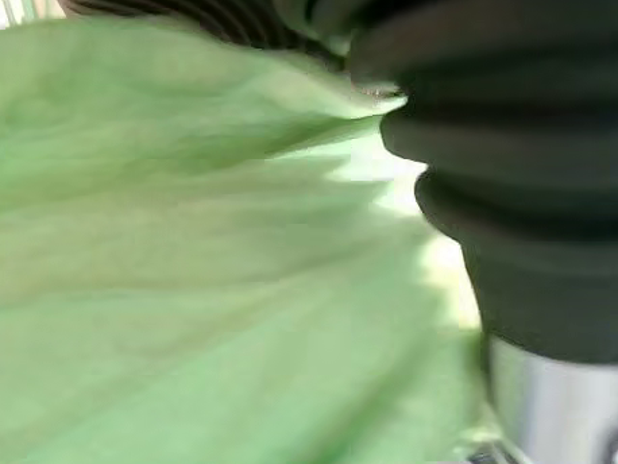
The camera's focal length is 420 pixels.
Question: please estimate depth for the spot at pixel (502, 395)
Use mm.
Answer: 100

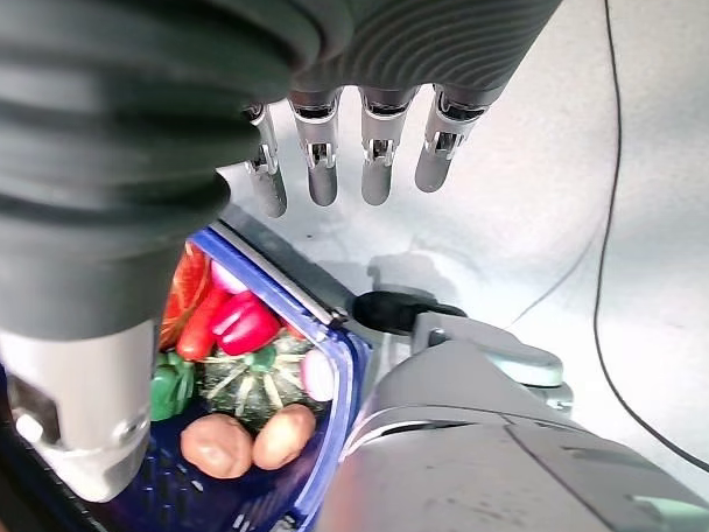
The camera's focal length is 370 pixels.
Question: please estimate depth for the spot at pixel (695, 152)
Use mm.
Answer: 578

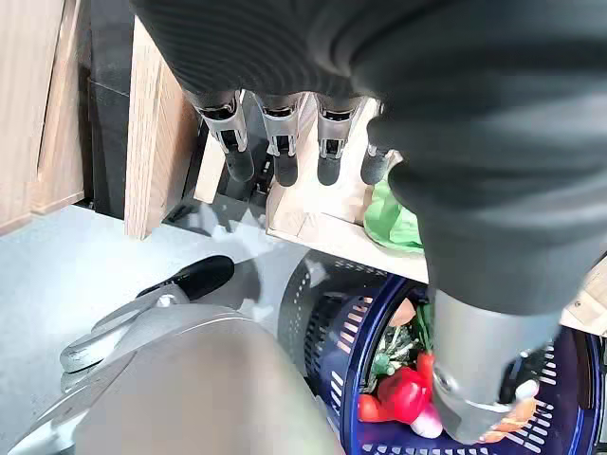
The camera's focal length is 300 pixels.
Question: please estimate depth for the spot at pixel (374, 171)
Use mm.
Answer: 160

